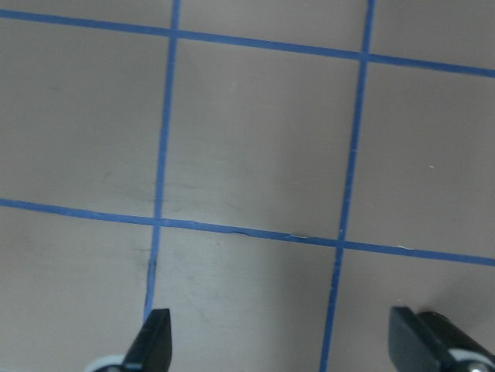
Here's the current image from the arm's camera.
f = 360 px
What's the approach distance from the fingertips to the blue tape grid at [365, 57]? Answer in m. Just the number. -> 0.309
Work out how much the end effector should move sideways and vertically to point at the blue tape grid at [365, 57]. Answer in m. -> 0.133 to the right, 0.188 up
